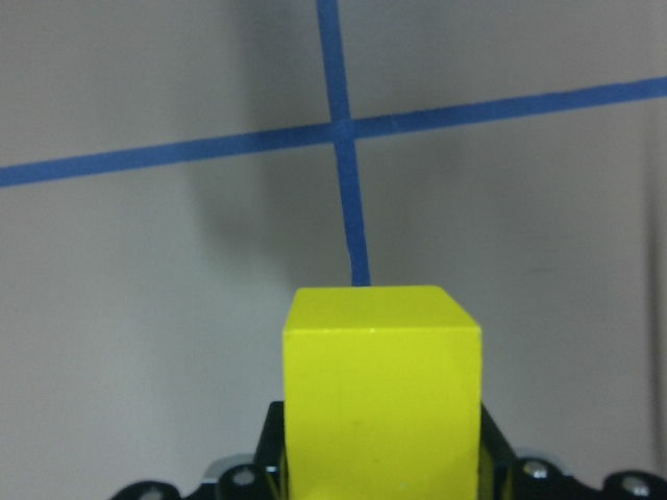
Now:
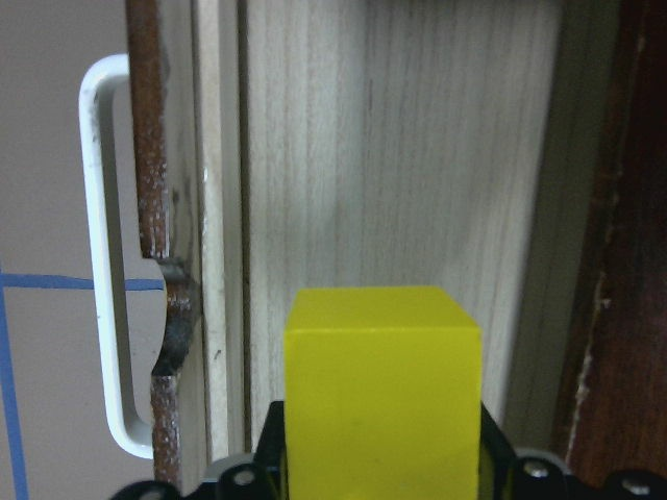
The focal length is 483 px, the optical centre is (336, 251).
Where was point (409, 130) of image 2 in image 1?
out of view
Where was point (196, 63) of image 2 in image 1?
out of view
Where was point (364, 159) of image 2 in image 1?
out of view
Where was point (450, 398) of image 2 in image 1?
moved
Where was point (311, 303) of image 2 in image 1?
moved
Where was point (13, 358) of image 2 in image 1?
out of view
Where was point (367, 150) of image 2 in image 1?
out of view
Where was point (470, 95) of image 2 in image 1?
out of view
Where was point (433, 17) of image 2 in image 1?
out of view
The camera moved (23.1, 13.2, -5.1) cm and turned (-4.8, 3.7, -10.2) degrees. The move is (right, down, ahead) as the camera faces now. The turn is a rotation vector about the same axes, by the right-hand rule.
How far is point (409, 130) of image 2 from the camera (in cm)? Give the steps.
Match in image 1: out of view, so can't triangulate
Depth: about 21.3 cm
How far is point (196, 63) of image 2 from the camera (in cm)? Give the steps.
Match in image 1: out of view, so can't triangulate
Depth: about 16.0 cm
